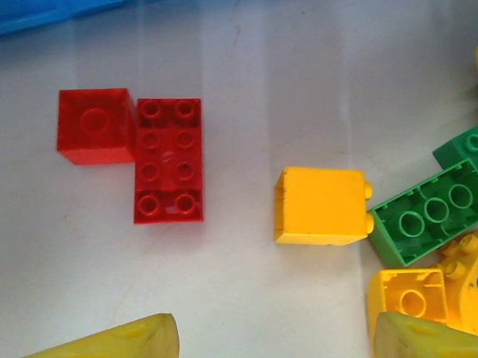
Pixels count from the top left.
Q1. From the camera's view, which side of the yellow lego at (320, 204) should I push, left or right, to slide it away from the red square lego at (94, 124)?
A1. left

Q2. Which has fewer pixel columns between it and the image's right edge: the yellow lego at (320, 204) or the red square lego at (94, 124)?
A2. the yellow lego

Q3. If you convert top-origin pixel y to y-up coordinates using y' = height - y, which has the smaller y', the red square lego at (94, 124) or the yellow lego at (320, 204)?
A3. the yellow lego

